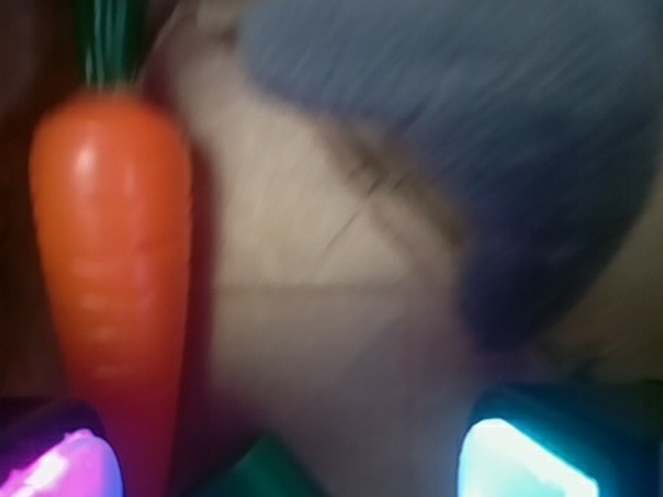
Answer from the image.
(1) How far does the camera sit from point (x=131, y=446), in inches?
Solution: 3.4 inches.
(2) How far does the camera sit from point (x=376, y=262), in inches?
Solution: 3.8 inches.
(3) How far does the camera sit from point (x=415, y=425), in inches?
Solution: 3.8 inches.
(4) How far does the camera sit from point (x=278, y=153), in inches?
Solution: 3.8 inches.
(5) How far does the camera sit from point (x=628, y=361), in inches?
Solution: 3.6 inches.
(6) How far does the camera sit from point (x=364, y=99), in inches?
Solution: 2.2 inches.
